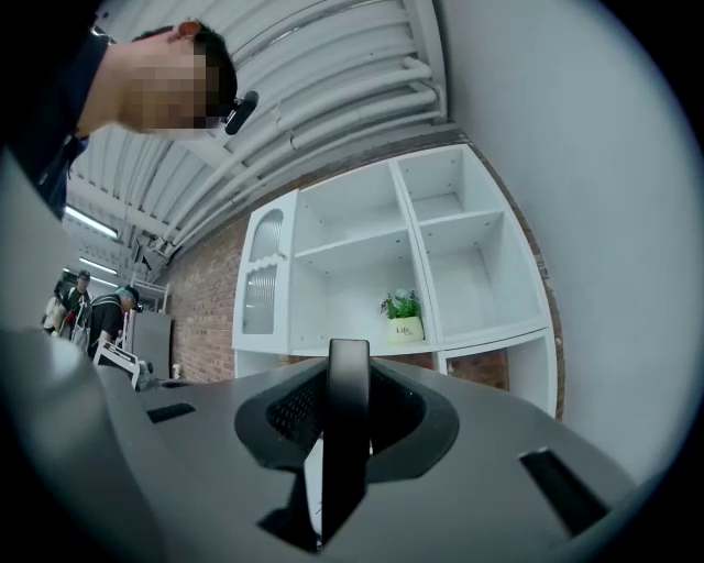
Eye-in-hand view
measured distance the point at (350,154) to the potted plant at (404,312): 120cm
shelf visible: yes
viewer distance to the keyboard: not in frame
